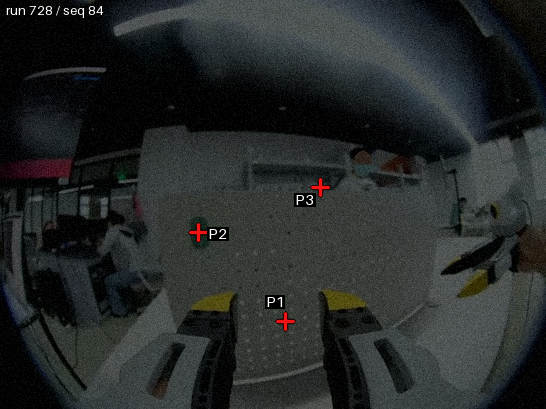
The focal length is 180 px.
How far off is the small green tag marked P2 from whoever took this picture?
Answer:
232 mm
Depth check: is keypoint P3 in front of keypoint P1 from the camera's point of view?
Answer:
no
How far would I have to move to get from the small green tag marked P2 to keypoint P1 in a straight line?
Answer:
199 mm
